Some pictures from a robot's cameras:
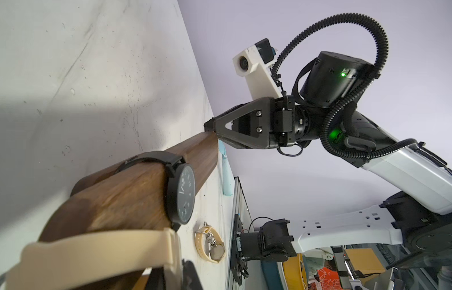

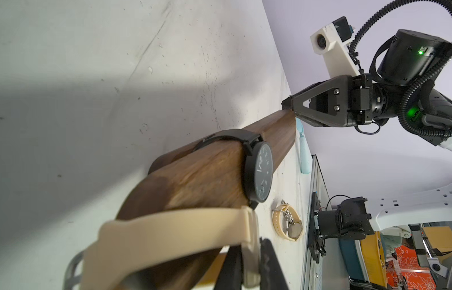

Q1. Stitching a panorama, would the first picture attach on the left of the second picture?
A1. No.

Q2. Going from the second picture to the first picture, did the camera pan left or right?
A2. Right.

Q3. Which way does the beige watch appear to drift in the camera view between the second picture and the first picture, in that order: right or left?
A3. Left.

